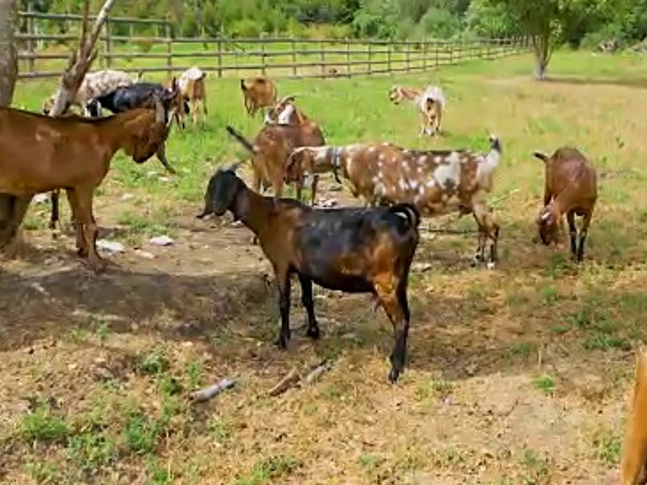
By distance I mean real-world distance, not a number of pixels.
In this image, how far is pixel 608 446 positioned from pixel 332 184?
7748mm

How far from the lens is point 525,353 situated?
6868mm

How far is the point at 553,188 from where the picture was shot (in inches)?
366

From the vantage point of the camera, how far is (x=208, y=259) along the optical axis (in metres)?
8.85

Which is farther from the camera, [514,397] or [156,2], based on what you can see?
[156,2]

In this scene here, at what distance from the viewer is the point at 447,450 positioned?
5.46 meters

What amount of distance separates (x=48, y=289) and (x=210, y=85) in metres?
17.8

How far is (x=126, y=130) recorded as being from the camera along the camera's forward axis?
7.97m

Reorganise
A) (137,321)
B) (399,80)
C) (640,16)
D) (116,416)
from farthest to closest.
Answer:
(640,16) > (399,80) > (137,321) > (116,416)

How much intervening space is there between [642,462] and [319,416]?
94.5 inches

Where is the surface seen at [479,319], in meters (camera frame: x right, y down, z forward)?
(1.29, 0.64, 7.69)

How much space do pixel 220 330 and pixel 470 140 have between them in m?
10.5

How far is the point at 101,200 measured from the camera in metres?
10.9

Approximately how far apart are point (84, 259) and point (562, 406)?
13.9ft

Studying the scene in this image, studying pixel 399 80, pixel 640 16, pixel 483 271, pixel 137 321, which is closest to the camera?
pixel 137 321

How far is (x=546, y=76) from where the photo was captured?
118 ft

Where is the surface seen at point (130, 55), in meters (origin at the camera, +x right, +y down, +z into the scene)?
(-4.66, -4.54, 23.06)

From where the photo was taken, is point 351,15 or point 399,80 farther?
point 351,15

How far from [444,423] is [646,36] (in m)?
60.8

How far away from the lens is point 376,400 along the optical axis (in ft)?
20.3

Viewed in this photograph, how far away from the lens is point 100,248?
862 cm

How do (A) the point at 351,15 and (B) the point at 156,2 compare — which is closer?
(B) the point at 156,2

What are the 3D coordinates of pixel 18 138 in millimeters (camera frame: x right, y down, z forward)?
(-2307, -792, 7320)
